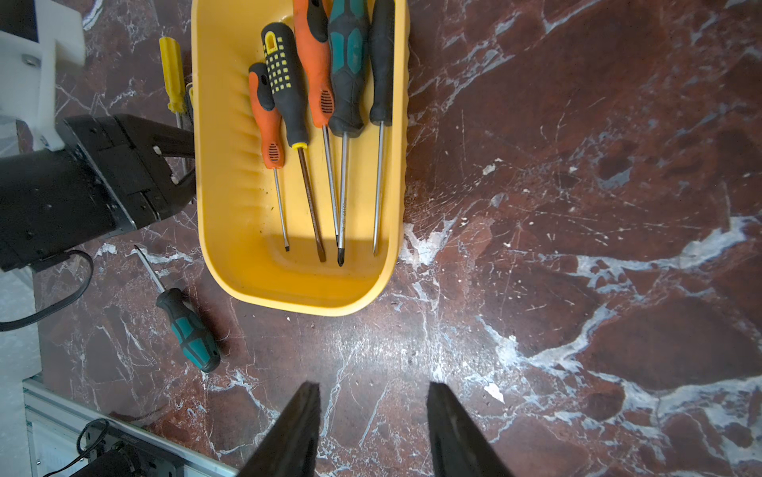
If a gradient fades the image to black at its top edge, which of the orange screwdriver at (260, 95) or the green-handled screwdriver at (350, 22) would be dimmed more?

The green-handled screwdriver

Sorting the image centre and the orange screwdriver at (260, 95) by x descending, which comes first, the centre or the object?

The centre

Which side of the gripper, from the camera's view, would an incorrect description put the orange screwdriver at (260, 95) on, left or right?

Right

